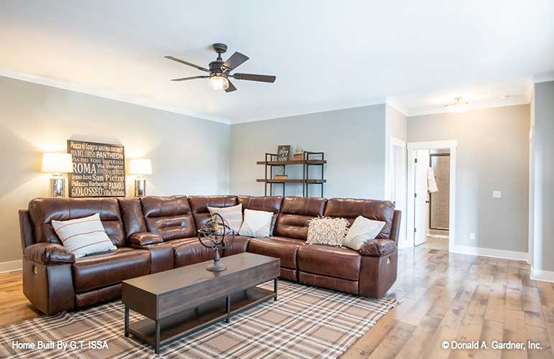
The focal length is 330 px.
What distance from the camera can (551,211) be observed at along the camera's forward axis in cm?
418

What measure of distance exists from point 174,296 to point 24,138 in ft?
12.0

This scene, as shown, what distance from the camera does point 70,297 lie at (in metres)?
2.91

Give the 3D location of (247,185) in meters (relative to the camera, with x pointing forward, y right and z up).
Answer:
(7.23, -0.65, -0.13)

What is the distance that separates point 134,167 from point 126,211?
152cm

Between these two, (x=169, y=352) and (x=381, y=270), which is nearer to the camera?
(x=169, y=352)

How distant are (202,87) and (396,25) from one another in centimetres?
301

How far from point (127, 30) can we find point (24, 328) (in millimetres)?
2713

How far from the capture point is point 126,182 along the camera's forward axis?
555cm

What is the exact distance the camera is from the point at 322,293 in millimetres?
3625

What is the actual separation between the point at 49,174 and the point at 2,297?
191cm

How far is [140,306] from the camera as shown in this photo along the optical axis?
2363 millimetres

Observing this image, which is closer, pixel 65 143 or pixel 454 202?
pixel 65 143

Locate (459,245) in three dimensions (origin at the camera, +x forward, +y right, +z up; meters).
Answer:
(5.85, 3.25, -1.17)

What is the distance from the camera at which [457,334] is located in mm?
2664

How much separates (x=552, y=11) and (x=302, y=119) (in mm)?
4170

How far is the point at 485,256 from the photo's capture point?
219 inches

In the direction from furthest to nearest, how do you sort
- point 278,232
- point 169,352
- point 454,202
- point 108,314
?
point 454,202
point 278,232
point 108,314
point 169,352

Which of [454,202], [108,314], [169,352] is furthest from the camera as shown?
[454,202]

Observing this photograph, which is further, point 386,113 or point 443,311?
point 386,113

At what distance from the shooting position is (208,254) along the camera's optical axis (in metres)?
4.18

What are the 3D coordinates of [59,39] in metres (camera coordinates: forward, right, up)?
(3.30, -2.18, 1.40)

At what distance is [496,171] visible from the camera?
18.2 ft
